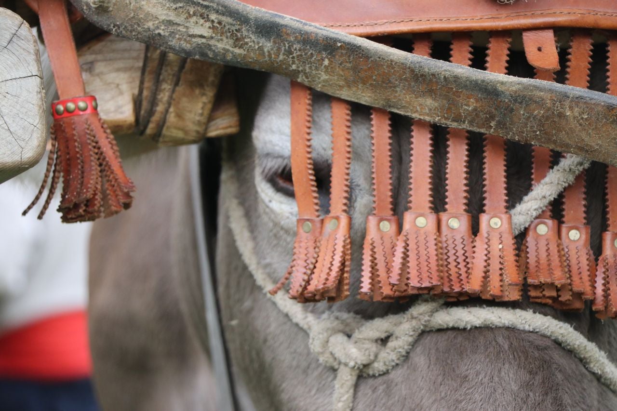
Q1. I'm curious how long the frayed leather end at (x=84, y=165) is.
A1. Roughly 10.2 cm.

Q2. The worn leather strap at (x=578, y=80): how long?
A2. About 15.8 cm, I think.

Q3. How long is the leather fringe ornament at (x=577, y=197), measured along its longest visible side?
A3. That's around 22.8 cm.

